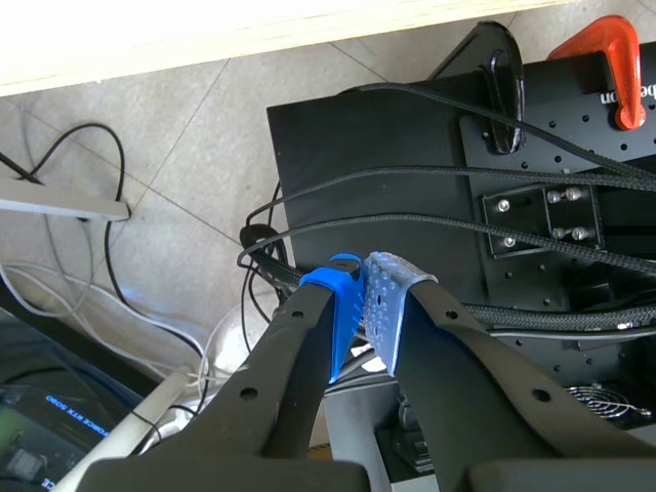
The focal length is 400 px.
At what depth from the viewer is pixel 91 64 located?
0.12 m

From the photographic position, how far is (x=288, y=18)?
11.3cm

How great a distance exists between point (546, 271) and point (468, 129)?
0.471ft

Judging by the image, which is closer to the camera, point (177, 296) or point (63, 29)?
point (63, 29)

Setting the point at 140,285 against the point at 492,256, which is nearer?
the point at 492,256

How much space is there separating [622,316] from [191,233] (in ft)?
2.59

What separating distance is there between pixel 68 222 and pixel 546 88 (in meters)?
0.92

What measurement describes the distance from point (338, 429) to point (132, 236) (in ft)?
2.31

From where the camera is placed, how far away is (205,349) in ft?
2.92

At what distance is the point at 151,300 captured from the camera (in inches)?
34.69

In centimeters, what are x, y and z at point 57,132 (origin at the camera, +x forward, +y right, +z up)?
(85.9, -58.8, 26.2)

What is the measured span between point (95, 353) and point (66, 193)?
13.32 inches

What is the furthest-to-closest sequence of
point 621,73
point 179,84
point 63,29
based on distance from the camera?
1. point 179,84
2. point 621,73
3. point 63,29

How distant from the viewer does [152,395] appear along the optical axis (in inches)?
27.63

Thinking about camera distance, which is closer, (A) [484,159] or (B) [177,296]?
(A) [484,159]

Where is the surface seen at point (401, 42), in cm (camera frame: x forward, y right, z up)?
(87.1, 15.3, 46.1)

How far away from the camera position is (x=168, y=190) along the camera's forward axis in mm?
873

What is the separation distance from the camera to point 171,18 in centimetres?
11.0

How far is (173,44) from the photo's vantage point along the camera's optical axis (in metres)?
0.12

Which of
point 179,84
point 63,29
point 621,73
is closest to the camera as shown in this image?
point 63,29

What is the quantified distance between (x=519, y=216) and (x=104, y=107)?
0.88 m

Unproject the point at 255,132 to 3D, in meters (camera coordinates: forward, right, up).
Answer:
(0.872, -0.163, 0.264)

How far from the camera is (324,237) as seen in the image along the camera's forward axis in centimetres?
35.5
